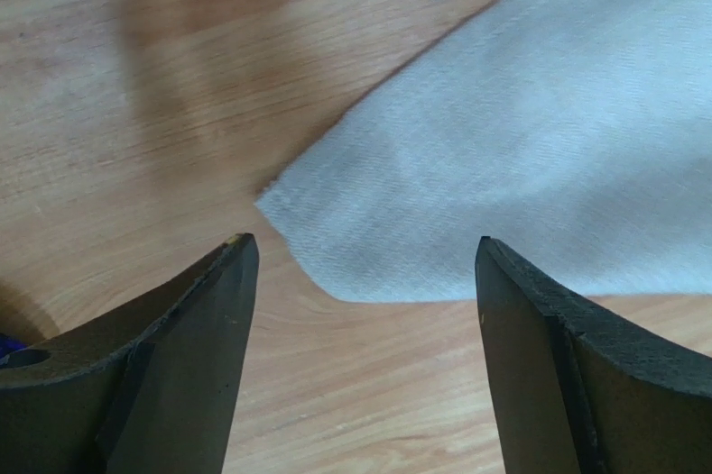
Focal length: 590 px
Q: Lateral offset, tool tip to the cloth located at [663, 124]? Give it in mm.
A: right by 103 mm
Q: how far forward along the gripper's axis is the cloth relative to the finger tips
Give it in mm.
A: 64 mm
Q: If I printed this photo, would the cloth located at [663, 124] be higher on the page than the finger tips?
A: yes
